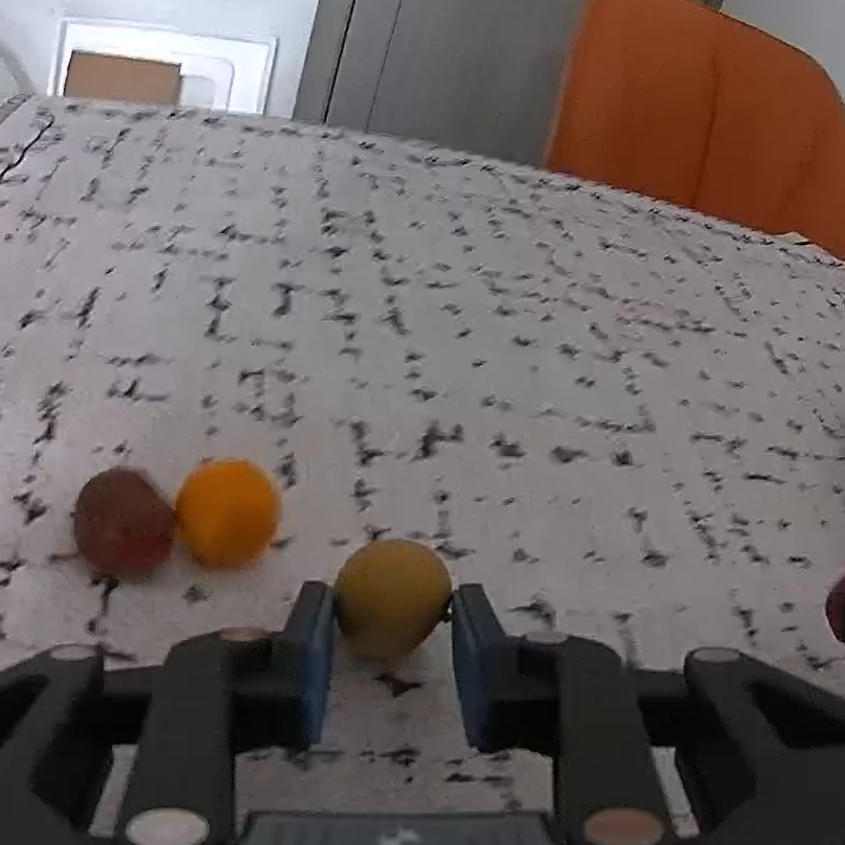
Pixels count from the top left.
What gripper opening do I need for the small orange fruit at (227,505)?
I'd say 2.4 cm.

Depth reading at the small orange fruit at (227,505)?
The depth is 17.6 cm.

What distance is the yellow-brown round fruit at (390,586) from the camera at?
14.7 cm or so.

